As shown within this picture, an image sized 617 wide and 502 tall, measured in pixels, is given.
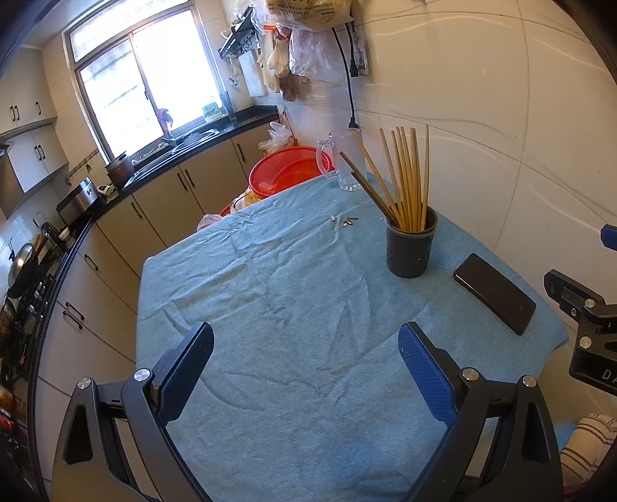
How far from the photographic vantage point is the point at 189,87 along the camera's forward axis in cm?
137.8

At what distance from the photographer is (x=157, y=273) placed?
0.525 meters

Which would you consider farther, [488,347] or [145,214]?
[145,214]

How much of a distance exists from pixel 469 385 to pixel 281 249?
1.445 feet

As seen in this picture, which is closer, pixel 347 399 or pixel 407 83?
pixel 347 399

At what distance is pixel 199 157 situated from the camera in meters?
1.264

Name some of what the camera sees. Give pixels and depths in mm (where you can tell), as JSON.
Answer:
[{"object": "clear glass mug", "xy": [351, 148]}, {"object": "wrinkled blue cloth", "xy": [292, 293], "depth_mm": 398}, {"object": "red plastic basin", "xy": [285, 174], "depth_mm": 1035}]

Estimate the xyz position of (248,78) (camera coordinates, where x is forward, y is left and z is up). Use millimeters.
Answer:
(1303, 417, 1285)

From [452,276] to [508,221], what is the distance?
24.4 centimetres

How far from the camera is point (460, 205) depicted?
1.689 feet

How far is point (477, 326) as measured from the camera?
0.274 metres

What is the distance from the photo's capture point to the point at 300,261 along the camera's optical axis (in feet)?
1.468

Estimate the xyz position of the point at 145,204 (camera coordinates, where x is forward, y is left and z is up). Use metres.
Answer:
(1.244, 1.042, 0.347)

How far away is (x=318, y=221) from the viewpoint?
0.520 meters

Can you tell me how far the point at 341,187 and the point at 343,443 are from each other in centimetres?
56.5

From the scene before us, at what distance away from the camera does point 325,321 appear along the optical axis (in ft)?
1.141

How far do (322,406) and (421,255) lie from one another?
25.7 cm

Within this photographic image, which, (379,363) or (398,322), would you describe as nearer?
(379,363)
